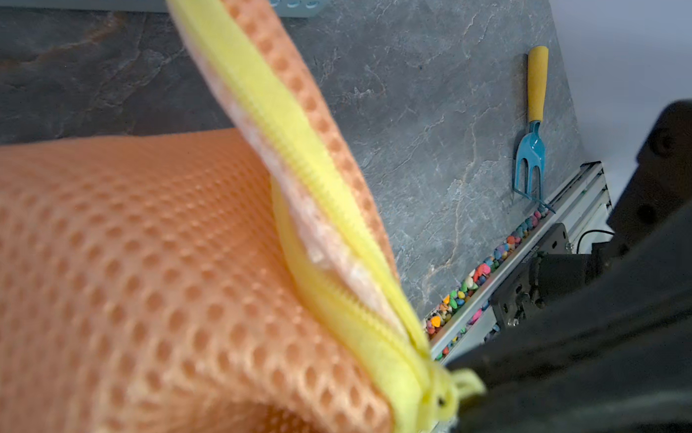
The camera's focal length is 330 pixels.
Which one is less deep in the scene, point [398, 104] or point [636, 63]? Reply in plain English. -> Point [398, 104] sits closer.
how far between point [515, 93] and point [398, 104]
Use inches. Reply in plain English. -> Approximately 8.8 inches.
Looking at this photo, what's the depth of point [26, 125] (inches)? Reply in plain English. -> About 6.5 inches.
So how far away from us is point [84, 57] in this picture (inches)? Reply in plain English. -> Point [84, 57] sits about 7.1 inches away.
which one closer to camera, point [515, 93] or point [567, 112]? Reply in plain English. -> It looks like point [515, 93] is nearer.
Range to point [525, 219] (inches)? Reply in plain English. -> About 16.6 inches.
What is the true 3D distance from point [567, 112] to point [636, 63] (inches)? Reply in plain English. -> That's roughly 4.2 inches.
